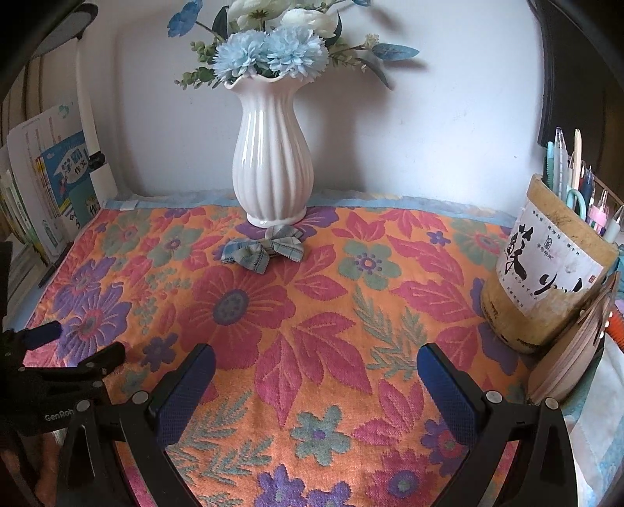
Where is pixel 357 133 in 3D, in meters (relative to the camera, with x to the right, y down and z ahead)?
(0.061, -0.201, 0.297)

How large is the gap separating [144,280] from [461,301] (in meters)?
0.306

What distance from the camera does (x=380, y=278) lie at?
0.204 metres

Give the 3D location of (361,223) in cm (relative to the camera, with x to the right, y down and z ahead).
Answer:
(5.3, -5.8, 26.5)

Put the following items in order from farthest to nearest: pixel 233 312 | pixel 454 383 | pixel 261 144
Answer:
pixel 261 144 > pixel 233 312 > pixel 454 383

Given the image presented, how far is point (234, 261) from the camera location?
0.719ft

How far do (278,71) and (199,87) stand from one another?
20.6cm

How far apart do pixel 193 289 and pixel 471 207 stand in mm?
409

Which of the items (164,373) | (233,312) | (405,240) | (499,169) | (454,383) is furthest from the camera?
(499,169)

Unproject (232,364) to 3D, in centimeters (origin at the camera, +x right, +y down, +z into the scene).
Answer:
(-5.5, 5.9, 14.6)

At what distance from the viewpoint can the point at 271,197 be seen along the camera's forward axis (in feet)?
0.759

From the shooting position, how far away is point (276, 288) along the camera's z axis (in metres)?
0.196

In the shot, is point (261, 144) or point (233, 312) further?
point (261, 144)

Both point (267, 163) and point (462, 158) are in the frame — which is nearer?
point (267, 163)

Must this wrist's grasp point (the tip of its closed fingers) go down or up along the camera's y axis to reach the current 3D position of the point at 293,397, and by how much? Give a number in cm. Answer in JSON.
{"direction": "down", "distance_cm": 3.7}

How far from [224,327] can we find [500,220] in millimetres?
397

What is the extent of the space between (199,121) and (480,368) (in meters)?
0.457

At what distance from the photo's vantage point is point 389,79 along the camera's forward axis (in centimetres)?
23.5

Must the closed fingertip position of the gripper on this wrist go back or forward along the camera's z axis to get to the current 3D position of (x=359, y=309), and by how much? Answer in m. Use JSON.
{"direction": "forward", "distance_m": 0.051}

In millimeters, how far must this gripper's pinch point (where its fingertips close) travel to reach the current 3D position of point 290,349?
34

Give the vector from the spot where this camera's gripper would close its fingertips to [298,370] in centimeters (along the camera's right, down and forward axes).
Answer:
(-1.2, 2.4, 1.5)

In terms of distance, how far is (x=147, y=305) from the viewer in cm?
18.1

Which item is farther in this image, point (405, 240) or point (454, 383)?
point (405, 240)

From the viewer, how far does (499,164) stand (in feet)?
0.924

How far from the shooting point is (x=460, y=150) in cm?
28.5

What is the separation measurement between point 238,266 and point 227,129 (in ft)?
0.775

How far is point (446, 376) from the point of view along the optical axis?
0.076 metres
